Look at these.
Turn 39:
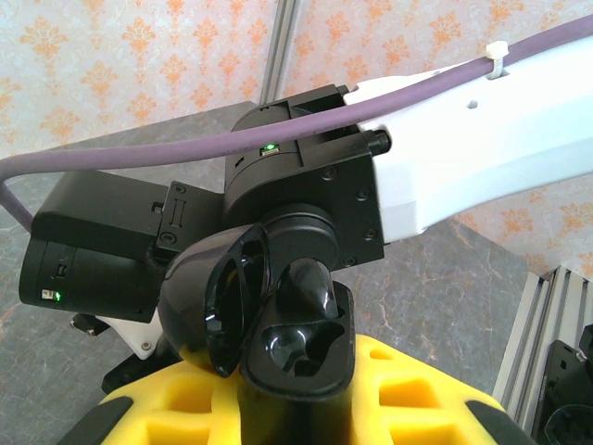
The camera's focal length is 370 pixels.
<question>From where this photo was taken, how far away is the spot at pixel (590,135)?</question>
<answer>Approximately 14.2 cm.</answer>
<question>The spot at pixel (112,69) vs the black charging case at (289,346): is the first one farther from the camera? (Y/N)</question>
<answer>Y</answer>
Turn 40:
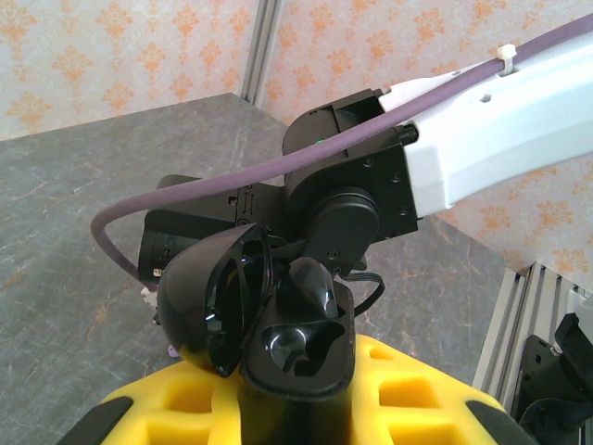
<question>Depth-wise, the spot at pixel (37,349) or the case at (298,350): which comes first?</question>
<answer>The case at (298,350) is closer.</answer>
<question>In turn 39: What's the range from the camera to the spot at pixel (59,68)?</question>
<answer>Its depth is about 53.3 cm.</answer>
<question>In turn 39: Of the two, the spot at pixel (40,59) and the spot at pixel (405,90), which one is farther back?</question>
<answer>The farther one is the spot at pixel (40,59).</answer>
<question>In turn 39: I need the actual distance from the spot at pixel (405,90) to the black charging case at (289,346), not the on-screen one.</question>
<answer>approx 11.0 cm</answer>
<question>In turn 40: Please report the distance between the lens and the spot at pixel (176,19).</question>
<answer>That's 65.5 cm.</answer>
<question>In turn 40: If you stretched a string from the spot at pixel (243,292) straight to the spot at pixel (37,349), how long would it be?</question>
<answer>I'd say 35.3 cm.</answer>
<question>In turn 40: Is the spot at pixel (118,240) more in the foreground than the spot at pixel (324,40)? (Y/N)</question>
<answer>Y</answer>
